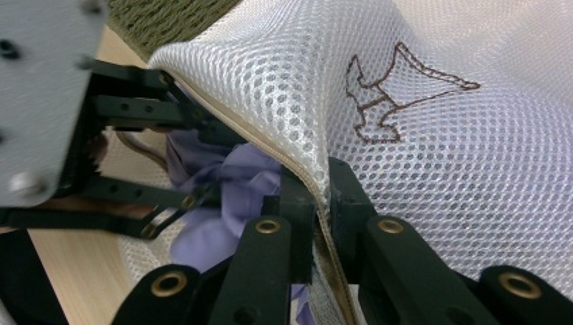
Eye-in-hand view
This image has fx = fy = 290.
the surface at (50, 30) distance from lens: 73 mm.
the surface at (193, 56)-to-surface at (414, 56) depth gap: 94 mm.
depth reading for the surface at (23, 130): 70 mm.
the surface at (245, 91) depth value: 96 mm.
sensor-to-surface at (33, 183) distance: 69 mm.
3D distance between the surface at (33, 183) and the surface at (530, 50): 306 mm.
